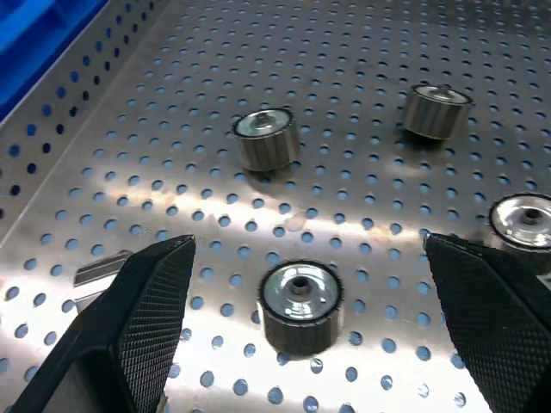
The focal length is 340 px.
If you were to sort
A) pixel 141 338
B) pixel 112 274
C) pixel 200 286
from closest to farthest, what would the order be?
1. pixel 141 338
2. pixel 112 274
3. pixel 200 286

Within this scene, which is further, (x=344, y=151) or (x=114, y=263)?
(x=344, y=151)

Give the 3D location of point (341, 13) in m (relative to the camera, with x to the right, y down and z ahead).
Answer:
(0.066, -0.180, 0.315)

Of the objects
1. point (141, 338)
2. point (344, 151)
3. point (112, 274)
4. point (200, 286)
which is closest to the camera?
point (141, 338)

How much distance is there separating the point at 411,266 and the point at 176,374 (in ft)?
0.421

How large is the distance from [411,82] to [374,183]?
0.106 meters

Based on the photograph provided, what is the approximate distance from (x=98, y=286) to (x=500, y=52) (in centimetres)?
34.1

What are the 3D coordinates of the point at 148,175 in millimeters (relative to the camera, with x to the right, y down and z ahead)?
(-77, -20, 217)

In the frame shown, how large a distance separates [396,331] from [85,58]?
0.850 feet

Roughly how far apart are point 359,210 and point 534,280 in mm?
134

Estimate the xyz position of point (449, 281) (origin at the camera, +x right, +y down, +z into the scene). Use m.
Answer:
(0.047, 0.020, 0.088)

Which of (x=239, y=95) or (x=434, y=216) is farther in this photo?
(x=239, y=95)

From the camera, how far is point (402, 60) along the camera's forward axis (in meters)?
0.277

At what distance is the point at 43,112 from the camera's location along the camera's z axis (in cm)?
20.4

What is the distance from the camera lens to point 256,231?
195mm

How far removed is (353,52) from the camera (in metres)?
0.283

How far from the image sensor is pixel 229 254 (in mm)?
188

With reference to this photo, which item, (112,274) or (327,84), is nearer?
(112,274)

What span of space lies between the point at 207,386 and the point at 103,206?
12.0cm

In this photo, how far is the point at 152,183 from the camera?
0.702ft

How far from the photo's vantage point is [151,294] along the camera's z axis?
6.9 centimetres

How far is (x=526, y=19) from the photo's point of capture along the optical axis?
309 mm

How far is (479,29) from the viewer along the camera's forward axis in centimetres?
30.4
